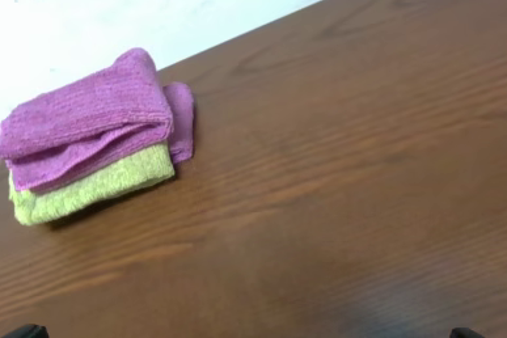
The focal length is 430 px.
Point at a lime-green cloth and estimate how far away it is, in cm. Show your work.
Pixel: (140, 169)
Edges: (13, 202), (172, 167)
Size in the image = √((172 − 13)² + (202 − 167)²) = 163 px
Actual size ≈ 14.3 cm
Depth = focal length × actual size ÷ size in the image = 430 × 14.3 ÷ 163 = 37.7 cm
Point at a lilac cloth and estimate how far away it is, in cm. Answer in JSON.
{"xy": [100, 118], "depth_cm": 35.8}
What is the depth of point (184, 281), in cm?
30.6
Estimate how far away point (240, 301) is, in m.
0.276
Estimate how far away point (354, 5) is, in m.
0.535
